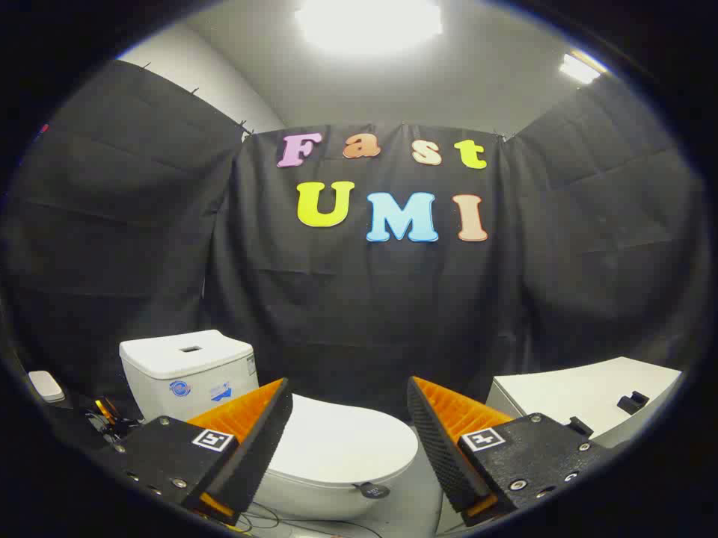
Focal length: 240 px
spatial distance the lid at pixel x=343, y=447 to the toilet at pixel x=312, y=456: 2.9 in
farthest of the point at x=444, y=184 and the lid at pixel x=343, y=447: the point at x=444, y=184
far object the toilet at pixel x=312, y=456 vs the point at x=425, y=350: the point at x=425, y=350
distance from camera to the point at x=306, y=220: 50.1 in
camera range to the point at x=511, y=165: 46.4 in
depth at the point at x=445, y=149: 51.0 in
